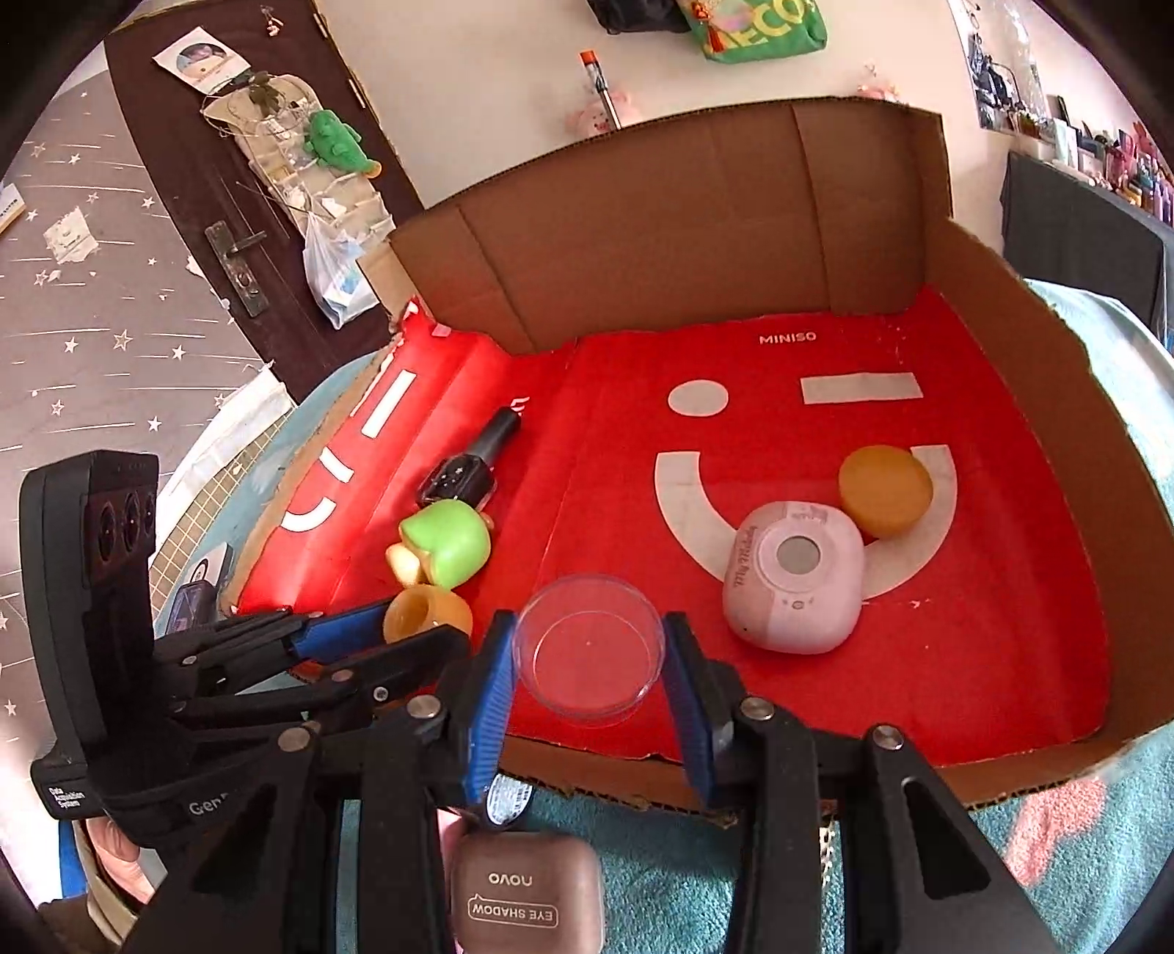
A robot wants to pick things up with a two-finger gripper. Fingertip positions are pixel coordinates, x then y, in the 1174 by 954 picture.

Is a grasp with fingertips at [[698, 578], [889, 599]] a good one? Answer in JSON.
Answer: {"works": true}

